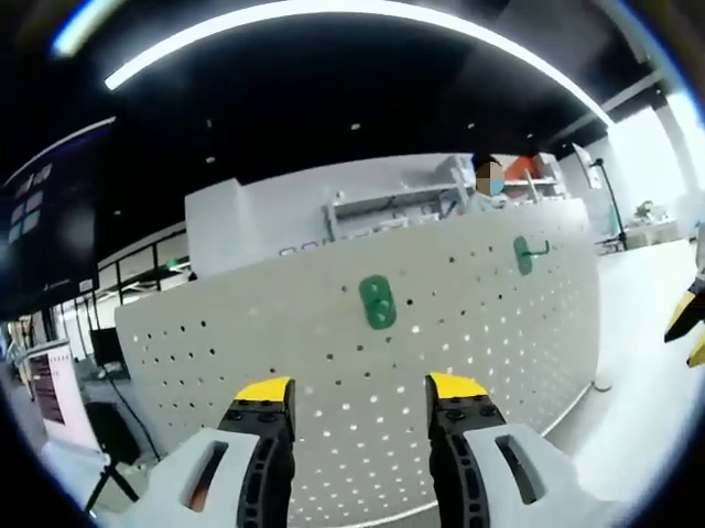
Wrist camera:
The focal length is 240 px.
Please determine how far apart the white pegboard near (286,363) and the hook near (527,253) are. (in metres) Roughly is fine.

0.28

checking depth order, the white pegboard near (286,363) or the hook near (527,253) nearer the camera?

white pegboard

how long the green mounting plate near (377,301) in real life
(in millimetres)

46

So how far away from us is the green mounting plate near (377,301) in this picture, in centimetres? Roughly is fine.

19

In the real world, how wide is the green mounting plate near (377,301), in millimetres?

25

